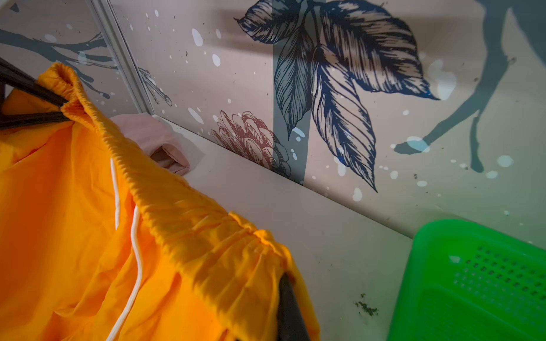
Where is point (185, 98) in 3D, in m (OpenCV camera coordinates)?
(-0.251, -0.193, 0.570)

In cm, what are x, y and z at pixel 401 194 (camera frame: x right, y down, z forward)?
(21.4, 3.7, 33.2)

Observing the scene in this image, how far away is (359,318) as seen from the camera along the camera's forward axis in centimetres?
25.9

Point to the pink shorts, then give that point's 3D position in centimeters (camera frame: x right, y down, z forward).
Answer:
(149, 133), at (-34.4, -9.7, 55.3)

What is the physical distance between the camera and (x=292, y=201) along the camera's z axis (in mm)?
403

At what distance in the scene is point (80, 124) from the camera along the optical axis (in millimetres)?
230

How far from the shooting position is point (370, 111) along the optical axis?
0.298 metres

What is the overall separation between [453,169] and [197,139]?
22.11 inches

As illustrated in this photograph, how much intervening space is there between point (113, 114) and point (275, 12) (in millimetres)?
647

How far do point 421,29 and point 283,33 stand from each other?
186 mm

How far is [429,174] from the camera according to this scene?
0.960 feet

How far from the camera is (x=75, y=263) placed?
21.6cm

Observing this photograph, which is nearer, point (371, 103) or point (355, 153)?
point (371, 103)

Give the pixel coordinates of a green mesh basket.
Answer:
(480, 286)

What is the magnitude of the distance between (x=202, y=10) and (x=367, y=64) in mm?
331

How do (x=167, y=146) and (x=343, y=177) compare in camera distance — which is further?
(x=167, y=146)

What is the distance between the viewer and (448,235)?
0.785ft

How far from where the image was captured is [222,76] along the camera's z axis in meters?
0.444

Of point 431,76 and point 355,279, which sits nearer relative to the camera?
point 431,76
